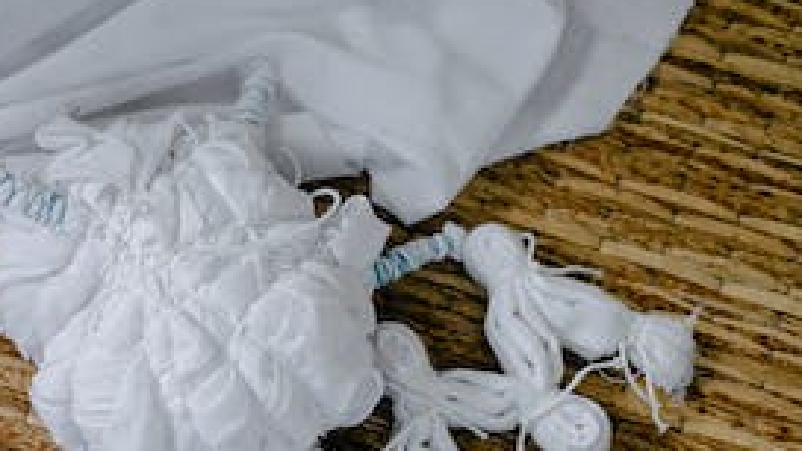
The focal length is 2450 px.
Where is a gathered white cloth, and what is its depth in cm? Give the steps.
Pixel: (184, 302)
Opposite edges: (13, 178), (355, 422)
Apparent span = √((355 - 13)² + (422 - 178)²) = 420 px
Actual span ≈ 16.1 cm
Depth = focal length × actual span / apparent span = 2450 × 16.1 / 420 = 93.9 cm
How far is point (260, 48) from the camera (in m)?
1.03
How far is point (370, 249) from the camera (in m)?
0.97
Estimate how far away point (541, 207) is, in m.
1.04
